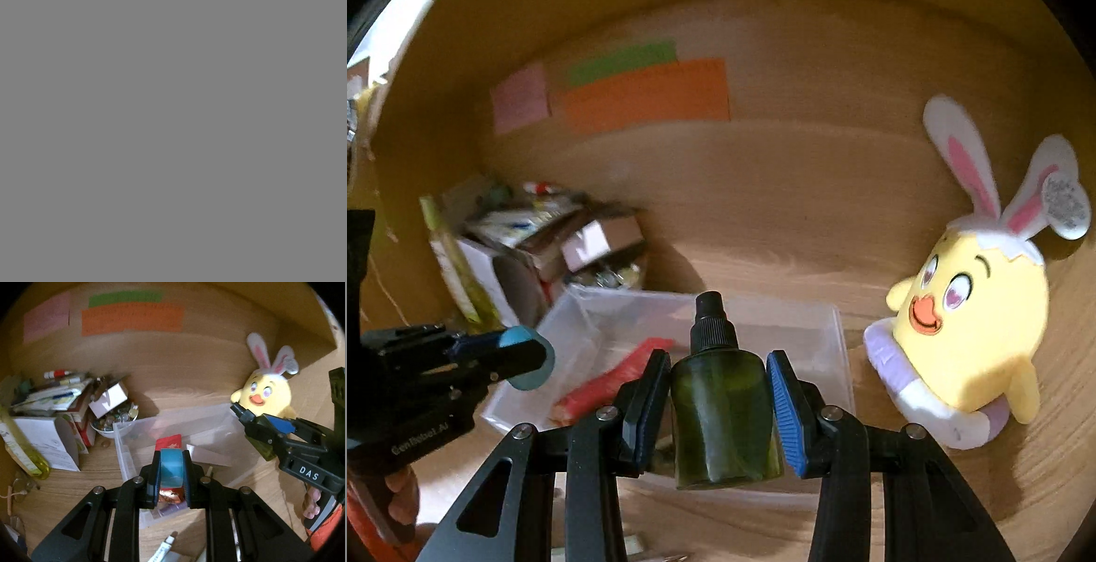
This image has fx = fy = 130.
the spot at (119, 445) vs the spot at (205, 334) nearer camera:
spot at (119, 445)
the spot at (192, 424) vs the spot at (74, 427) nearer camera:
spot at (74, 427)
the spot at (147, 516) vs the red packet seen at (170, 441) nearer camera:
spot at (147, 516)
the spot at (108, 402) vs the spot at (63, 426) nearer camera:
spot at (63, 426)
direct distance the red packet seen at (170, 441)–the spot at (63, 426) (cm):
19
